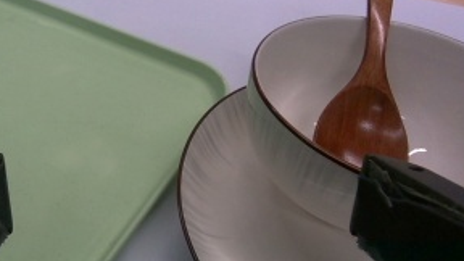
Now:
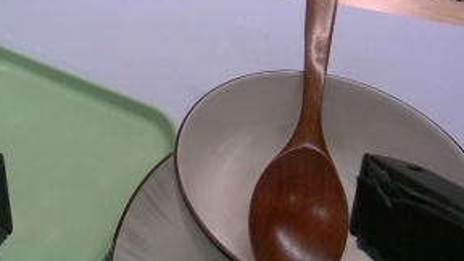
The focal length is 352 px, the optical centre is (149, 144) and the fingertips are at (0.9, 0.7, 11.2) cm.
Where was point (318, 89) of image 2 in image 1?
[382, 32]
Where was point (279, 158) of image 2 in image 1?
[342, 94]
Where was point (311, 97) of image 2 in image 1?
[375, 39]
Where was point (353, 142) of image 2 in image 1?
[417, 85]
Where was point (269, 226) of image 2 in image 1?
[332, 156]
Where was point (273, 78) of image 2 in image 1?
[334, 22]
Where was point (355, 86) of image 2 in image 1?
[421, 32]
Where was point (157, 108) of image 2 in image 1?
[206, 64]
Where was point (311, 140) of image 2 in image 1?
[375, 79]
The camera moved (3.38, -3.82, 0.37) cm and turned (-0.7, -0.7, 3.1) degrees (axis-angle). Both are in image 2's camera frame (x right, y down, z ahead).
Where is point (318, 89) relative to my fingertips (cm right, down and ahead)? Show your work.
In image 1: (382, 32)
Lens distortion: small
With the camera's turn undone = (382, 32) rotated by (0.7, 0.7, -3.1) degrees = (383, 14)
Disparity in y = 14 - 89 = -75 px
Pixels from centre = 14 - 144 = -130 px
Depth = (focal length * move down - pixels from centre * move ahead) / disparity = (352 * (-3.82) - (-130) * 0.37) / (-75) = (-1344.64 - (-48.1)) / (-75) = -1296.54 / (-75) = 17.3 cm
Right of the camera = (x - centre x) * depth / focal length = (318 - 149) * 17.3 / 352 = 8.3 cm
Down from the camera = (y - centre y) * depth / focal length = (89 - 144) * 17.3 / 352 = -2.7 cm
Offset = (right, down, depth) - fingertips = (8.3, -2.7, 17.3) - (0.9, 0.7, 11.2) = (7.4, -3.4, 6.1) cm
Would the fingertips close on that exact spot? no
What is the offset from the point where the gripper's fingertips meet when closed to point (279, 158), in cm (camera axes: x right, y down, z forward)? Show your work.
In image 1: (342, 94)
Lens distortion: small
With the camera's turn undone = (342, 94) rotated by (0.7, 0.7, -3.1) degrees = (345, 79)
Disparity in y = 79 - 158 = -79 px
Pixels from centre = 79 - 144 = -65 px
Depth = (focal length * move down - pixels from centre * move ahead) / disparity = (352 * (-3.82) - (-65) * 0.37) / (-79) = (-1344.64 - (-24.05)) / (-79) = -1320.59 / (-79) = 16.7 cm
Right of the camera = (x - centre x) * depth / focal length = (279 - 149) * 16.7 / 352 = 6.2 cm
Down from the camera = (y - centre y) * depth / focal length = (158 - 144) * 16.7 / 352 = 0.7 cm
Offset = (right, down, depth) - fingertips = (6.2, 0.7, 16.7) - (0.9, 0.7, 11.2) = (5.3, 0.0, 5.5) cm
Would the fingertips close on that exact spot? no
